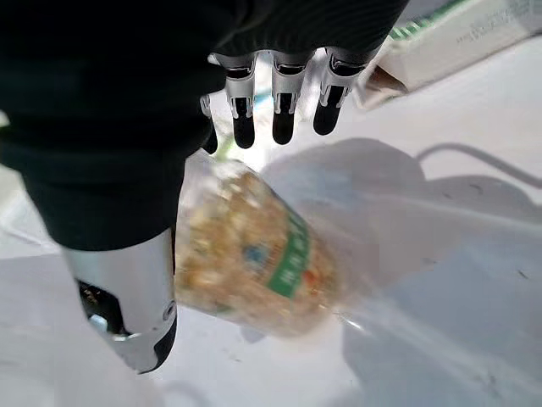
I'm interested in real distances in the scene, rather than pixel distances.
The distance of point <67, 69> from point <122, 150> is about 14 mm.
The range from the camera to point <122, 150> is 48 mm.
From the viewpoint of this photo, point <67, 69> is 40 mm away.
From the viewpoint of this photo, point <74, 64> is 40 mm away.
